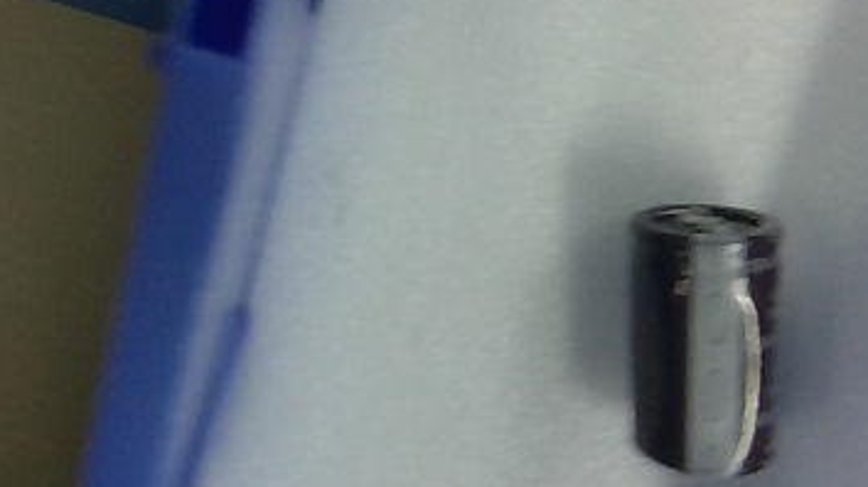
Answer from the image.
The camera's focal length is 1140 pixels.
- What's the end-to-end length of the small dark cylindrical capacitor @ x=709, y=335?
- roughly 2.5 in
- Could you tell me the width of the small dark cylindrical capacitor @ x=709, y=335?
- roughly 1.2 in
